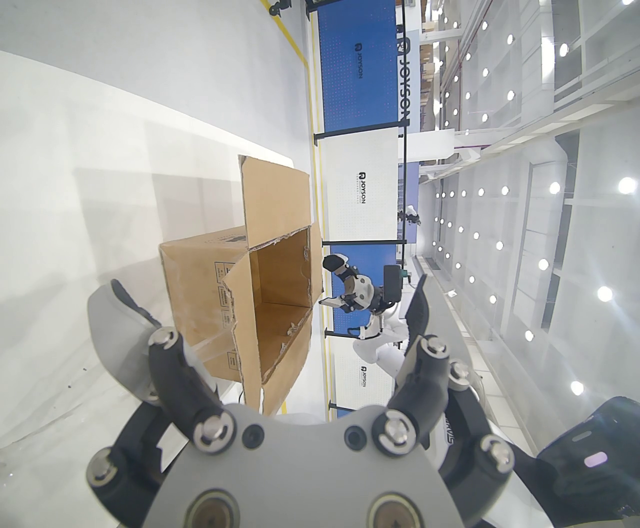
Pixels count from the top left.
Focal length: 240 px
Query: Taking depth into account, what's the distance between the box @ (199, 281) and the surface at (229, 172)? [cm] Reply in plain English.
Result: The distance is about 29.0cm.
Query: Taking depth into account, what's the distance between the surface at (493, 137) and the surface at (369, 73)? [cm] Reply in plain English.
Result: The distance is about 314.4cm.
Query: Taking depth into account, what's the distance between the surface at (65, 237) and the surface at (179, 151)? [cm] Reply in plain English.
Result: The distance is about 22.6cm.
Query: Taking depth into account, what's the distance between the surface at (100, 512) and the surface at (297, 30)? [cm] Reply in plain English.
Result: The distance is about 374.9cm.
Query: Which is the more faraway one, the surface at (369, 73) or the box @ (199, 281)? Reply in plain English.
Result: The surface at (369, 73) is further away.
